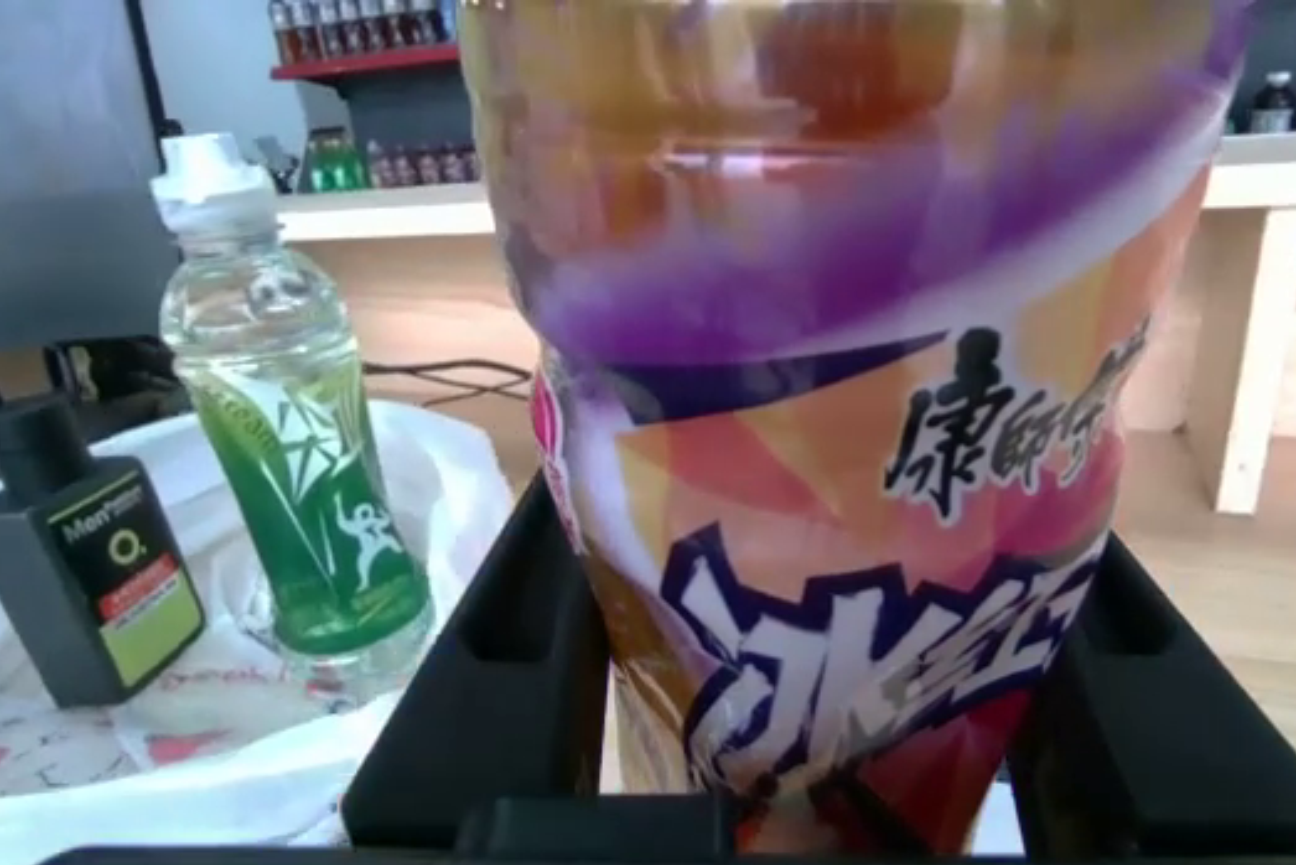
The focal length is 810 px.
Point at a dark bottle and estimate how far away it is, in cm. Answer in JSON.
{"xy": [70, 534], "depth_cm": 32.5}
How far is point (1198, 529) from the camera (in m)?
0.404
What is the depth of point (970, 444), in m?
0.062
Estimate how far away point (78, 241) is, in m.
0.565
